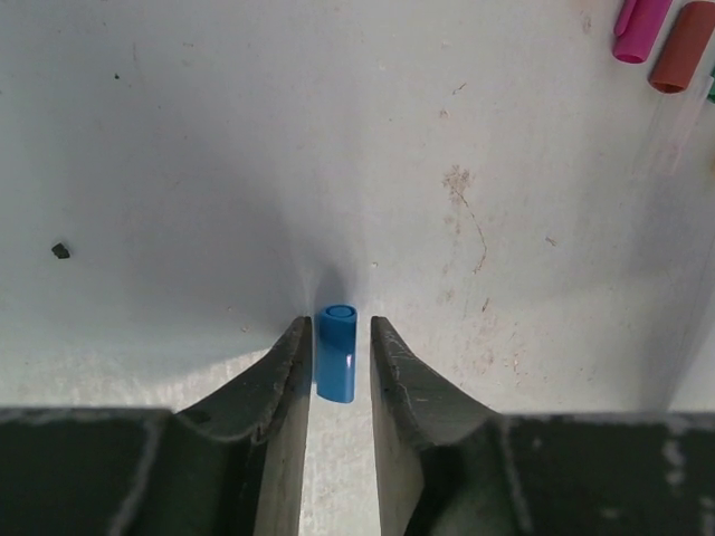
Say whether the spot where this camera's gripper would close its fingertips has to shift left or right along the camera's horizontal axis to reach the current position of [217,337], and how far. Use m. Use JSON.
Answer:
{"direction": "left", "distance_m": 0.036}

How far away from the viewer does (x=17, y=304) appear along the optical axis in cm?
11.3

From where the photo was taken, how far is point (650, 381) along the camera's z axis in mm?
270

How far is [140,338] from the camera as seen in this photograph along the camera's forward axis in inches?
5.11

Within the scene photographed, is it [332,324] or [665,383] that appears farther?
[665,383]

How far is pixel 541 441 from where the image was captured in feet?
0.11

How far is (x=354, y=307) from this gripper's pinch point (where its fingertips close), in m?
0.01

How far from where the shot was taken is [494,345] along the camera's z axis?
0.20 metres

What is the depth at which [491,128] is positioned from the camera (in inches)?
6.31

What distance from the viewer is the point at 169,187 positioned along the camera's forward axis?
120mm

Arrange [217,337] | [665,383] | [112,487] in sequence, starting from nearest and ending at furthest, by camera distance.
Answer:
[112,487] → [217,337] → [665,383]

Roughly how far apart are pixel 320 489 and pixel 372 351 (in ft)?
0.23

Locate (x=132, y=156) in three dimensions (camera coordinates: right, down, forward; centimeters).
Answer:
(-5.4, -2.7, 11.4)

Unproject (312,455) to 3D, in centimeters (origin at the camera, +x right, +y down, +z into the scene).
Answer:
(-1.7, 6.8, 17.3)

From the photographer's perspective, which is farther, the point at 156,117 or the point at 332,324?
the point at 332,324

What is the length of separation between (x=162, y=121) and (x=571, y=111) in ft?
0.46

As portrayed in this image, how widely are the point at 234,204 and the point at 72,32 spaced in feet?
0.17

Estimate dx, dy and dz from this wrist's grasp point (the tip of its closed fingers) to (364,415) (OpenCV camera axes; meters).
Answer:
(0.008, 0.037, 0.029)

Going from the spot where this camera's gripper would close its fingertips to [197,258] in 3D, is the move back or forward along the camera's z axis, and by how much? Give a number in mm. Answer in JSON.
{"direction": "back", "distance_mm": 20}

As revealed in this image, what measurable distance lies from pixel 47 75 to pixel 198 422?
0.08 metres

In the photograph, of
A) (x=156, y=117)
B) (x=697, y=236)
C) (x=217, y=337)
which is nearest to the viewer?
(x=156, y=117)

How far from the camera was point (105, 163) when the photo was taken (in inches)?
4.41

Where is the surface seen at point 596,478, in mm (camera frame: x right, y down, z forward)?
(16, 14, 32)

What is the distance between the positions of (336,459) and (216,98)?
13.2 centimetres

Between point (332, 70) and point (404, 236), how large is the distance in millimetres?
57

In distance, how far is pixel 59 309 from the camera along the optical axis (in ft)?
0.39
